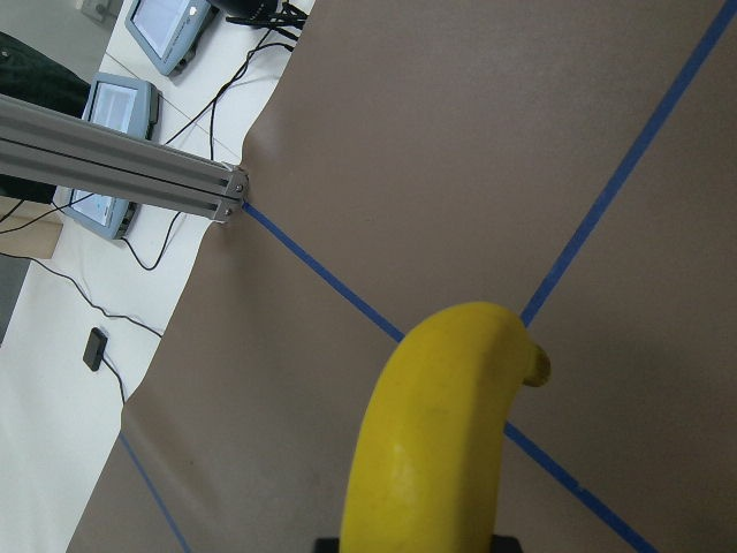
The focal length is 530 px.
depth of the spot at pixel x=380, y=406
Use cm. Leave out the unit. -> 14.9
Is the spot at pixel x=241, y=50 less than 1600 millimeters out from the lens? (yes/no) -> Yes.
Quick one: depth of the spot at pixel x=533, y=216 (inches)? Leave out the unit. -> 16.9
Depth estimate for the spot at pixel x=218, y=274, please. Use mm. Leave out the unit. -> 661
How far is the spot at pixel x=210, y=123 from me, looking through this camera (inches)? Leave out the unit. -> 34.7
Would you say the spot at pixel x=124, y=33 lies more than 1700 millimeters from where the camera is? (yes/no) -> No.
